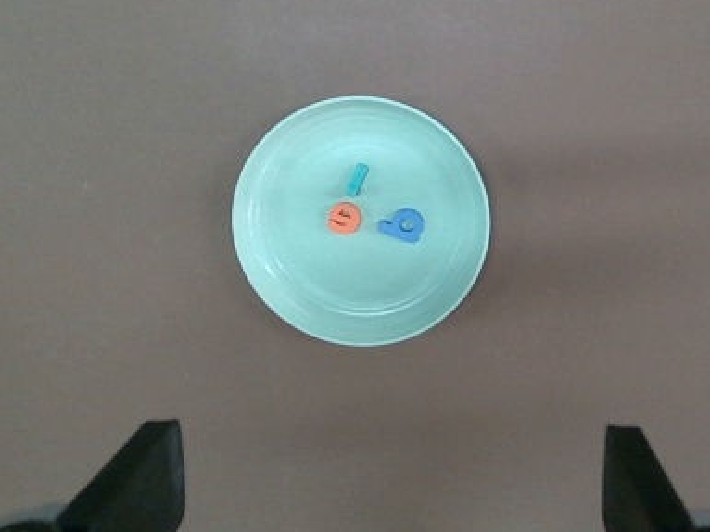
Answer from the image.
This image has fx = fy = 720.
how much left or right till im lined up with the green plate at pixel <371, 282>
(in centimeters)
Roughly 4.7cm to the left.

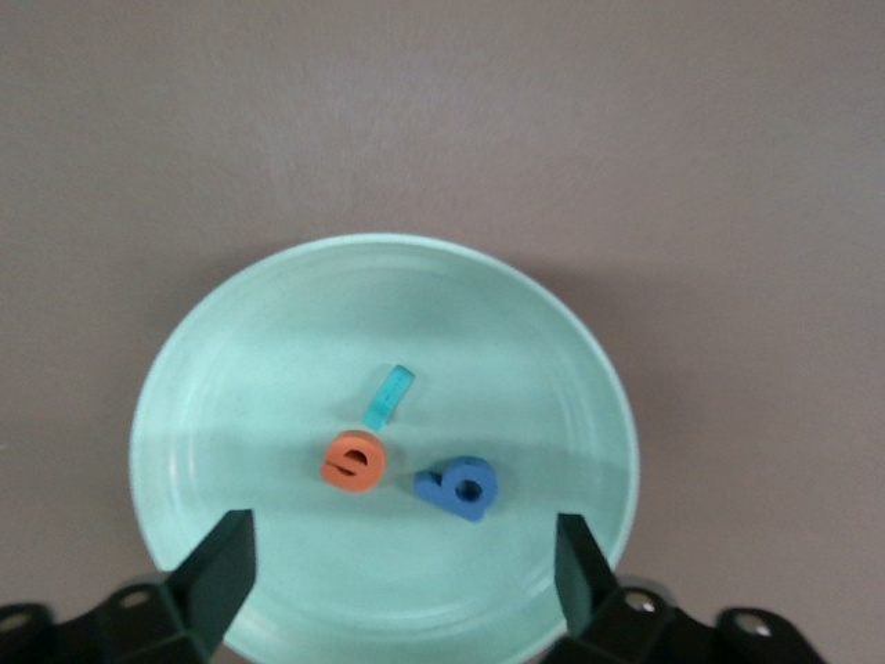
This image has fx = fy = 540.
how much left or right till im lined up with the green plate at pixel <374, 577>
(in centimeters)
Roughly 2.1cm to the left.

